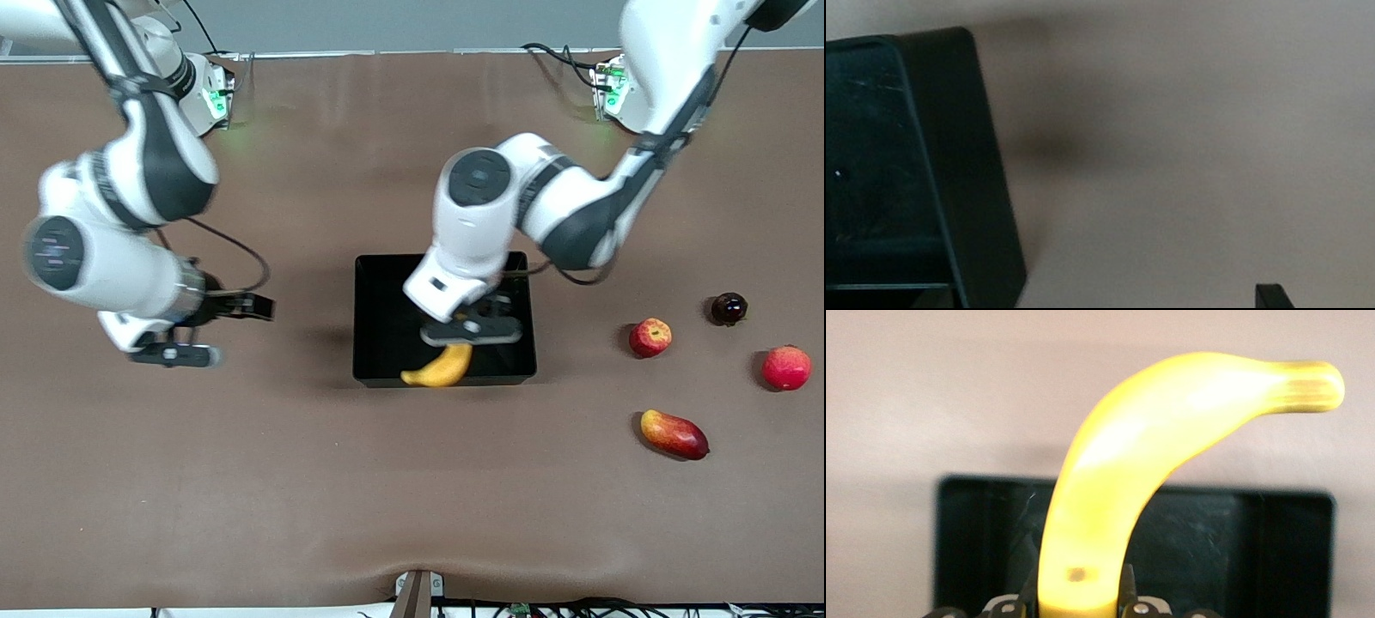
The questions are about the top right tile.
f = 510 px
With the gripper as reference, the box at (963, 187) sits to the left.
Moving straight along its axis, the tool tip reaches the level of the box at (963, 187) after 16.2cm.
